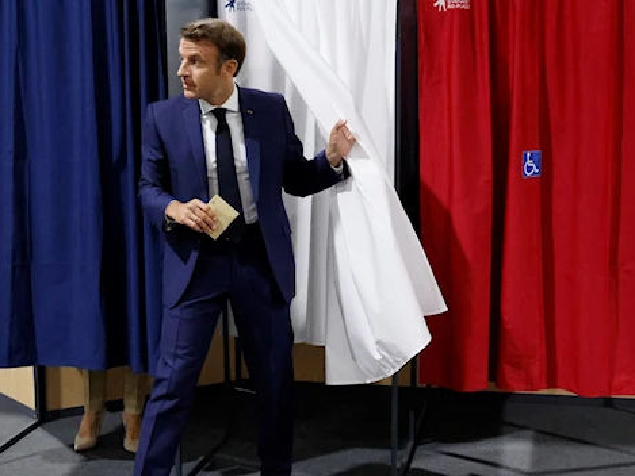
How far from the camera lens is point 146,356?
2803 millimetres

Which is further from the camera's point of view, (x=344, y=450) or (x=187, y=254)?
(x=344, y=450)

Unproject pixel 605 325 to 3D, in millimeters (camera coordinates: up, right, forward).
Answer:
(-277, 915, 2666)

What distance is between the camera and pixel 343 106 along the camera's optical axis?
8.12 feet

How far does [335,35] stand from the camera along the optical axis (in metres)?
2.70

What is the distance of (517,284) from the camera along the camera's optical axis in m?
2.72

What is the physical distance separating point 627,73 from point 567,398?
5.14 feet

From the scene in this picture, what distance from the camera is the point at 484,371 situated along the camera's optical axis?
2760 millimetres

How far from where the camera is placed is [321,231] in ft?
9.28

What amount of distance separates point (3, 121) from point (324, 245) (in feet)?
3.75

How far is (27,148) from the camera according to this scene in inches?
109

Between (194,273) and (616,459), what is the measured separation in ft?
5.62

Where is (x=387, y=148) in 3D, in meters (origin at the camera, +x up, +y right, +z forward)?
(0.29, 0.23, 2.72)

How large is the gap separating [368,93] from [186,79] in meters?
0.65

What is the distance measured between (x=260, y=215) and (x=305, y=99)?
38cm

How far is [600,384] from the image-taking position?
270cm

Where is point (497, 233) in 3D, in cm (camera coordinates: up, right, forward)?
(2, 61, 282)

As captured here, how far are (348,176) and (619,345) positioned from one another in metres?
1.03

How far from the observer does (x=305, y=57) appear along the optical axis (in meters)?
2.50

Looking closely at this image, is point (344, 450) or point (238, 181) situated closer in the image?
point (238, 181)
